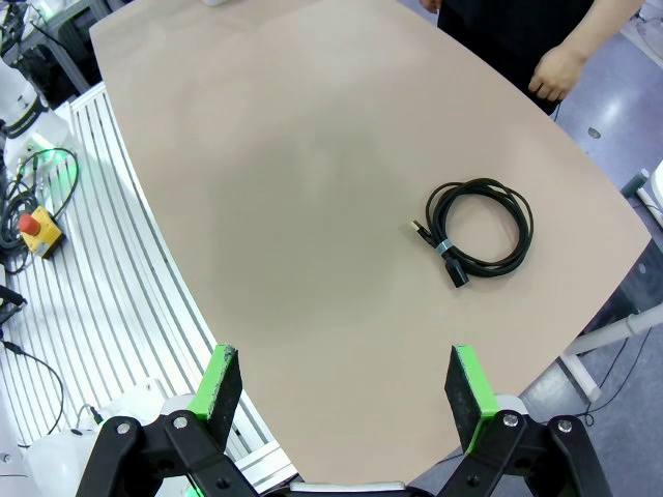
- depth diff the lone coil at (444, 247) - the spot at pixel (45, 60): -1435 millimetres.
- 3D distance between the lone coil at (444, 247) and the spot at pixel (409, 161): 141 millimetres.
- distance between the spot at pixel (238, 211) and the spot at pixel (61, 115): 776 millimetres.
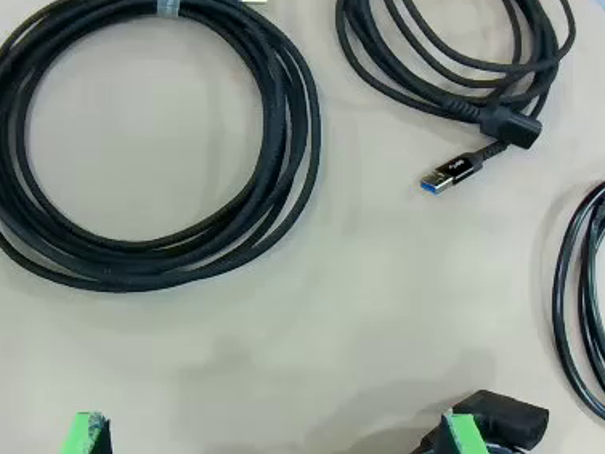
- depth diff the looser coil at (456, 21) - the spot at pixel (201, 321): 68 millimetres.
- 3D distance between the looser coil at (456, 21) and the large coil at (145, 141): 189 millimetres.
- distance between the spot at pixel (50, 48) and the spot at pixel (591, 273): 301 millimetres.
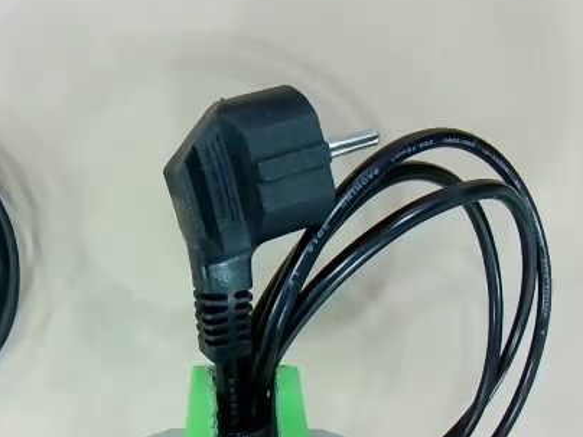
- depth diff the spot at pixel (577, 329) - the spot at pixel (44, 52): 82 millimetres.
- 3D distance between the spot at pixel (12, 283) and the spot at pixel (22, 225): 30 millimetres.
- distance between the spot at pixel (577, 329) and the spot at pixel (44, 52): 357 millimetres.
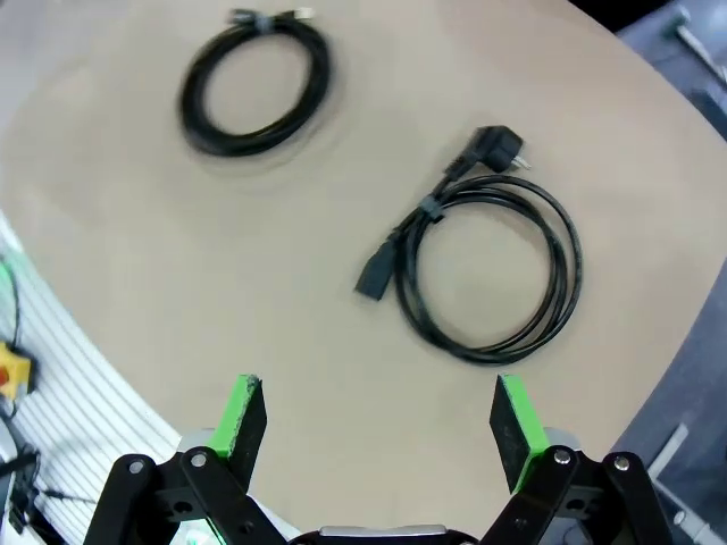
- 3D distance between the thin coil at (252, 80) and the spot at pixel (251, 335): 245 millimetres.
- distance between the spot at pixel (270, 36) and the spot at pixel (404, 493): 462 millimetres.
